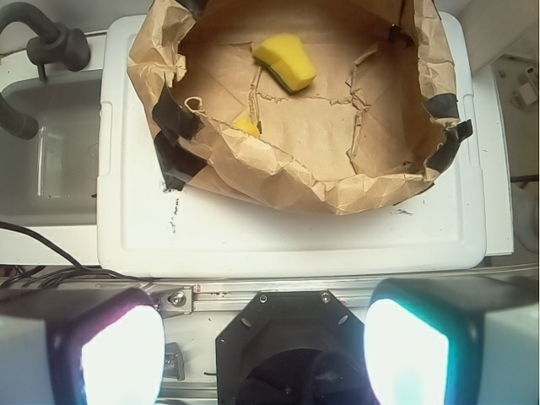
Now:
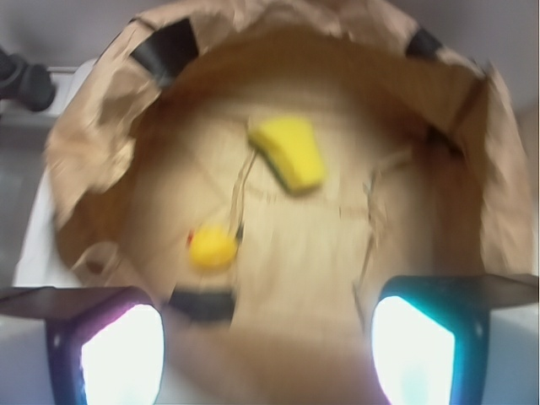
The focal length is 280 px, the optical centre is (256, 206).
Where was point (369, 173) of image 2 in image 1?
[349, 72]
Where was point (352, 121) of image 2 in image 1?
[330, 33]
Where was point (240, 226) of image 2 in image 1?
[259, 121]
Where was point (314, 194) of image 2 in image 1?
[309, 92]
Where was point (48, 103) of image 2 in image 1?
[87, 60]
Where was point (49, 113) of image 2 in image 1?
[89, 69]
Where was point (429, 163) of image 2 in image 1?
[393, 55]
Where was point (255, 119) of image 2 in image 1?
[256, 42]
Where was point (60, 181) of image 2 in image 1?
[145, 82]
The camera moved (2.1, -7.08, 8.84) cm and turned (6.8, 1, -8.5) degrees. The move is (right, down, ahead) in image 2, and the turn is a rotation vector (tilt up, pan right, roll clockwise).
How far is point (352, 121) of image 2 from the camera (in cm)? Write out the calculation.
Match in image 1: (330, 33)
Lens distortion: too large to triangulate
Depth ≈ 23.7 cm
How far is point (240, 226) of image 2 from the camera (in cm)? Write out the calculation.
Match in image 1: (259, 121)
Lens distortion: small
Corrected for the turn = (259, 121) rotated by (-6.8, -1, 8.5) degrees = (264, 157)
Shift in y = 157 − 226 = -69 px
Pixels from centre = 157 − 206 = -49 px
Depth = (focal length × move down − pixels from centre × move ahead) ÷ shift = (280 × (-7.08) − (-49) × 8.84) ÷ (-69) = (-1982.4 − (-433.16)) ÷ (-69) = -1549.24 ÷ (-69) = 22.5 cm
